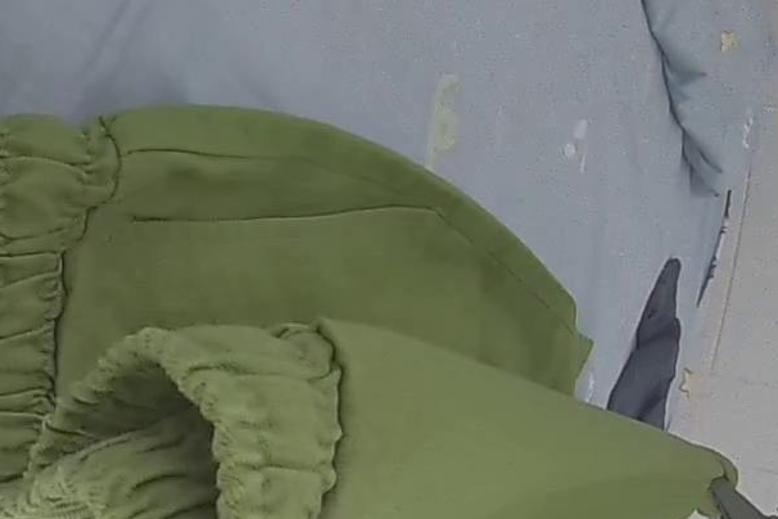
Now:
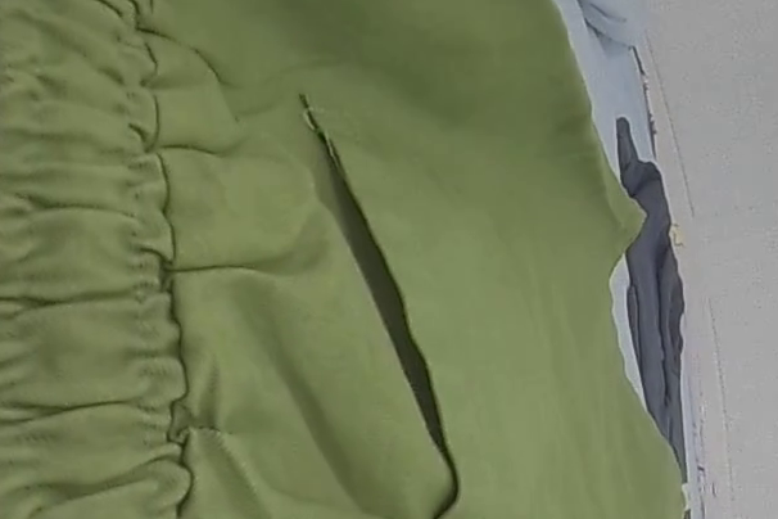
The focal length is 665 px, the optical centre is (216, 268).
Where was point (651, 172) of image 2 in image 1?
[672, 324]
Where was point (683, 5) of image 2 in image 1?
out of view
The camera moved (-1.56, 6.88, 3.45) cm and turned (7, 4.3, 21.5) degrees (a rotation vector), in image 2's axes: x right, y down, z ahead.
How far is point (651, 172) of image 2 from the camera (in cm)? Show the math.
In image 1: (672, 324)
Lens distortion: too large to triangulate
Depth by eye ≈ 62.8 cm
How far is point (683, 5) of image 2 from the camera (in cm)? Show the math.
In image 1: out of view, so can't triangulate
Depth by eye ≈ 102.6 cm
